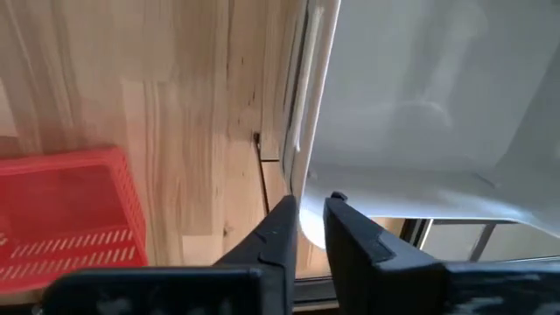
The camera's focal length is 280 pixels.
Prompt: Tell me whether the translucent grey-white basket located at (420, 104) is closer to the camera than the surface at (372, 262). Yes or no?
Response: no

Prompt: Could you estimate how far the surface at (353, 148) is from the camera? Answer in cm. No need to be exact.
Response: 29 centimeters.

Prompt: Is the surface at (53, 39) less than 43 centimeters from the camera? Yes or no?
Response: yes

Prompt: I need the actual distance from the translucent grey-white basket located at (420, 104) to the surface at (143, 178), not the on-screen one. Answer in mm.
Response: roughly 287 millimeters

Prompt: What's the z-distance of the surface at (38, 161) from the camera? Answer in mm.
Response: Its depth is about 222 millimeters.

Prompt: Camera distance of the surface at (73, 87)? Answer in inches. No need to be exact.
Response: About 9 inches.

